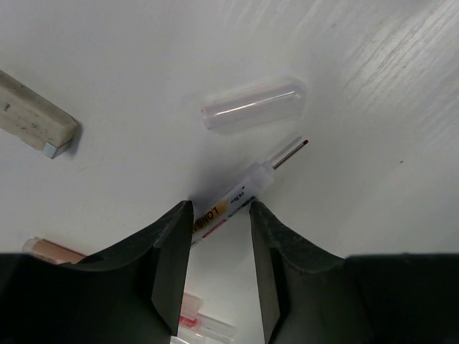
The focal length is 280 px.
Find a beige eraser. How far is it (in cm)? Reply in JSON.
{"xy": [29, 117], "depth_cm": 12.5}
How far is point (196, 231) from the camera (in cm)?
15.8
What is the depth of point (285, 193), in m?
0.142
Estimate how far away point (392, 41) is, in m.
0.103
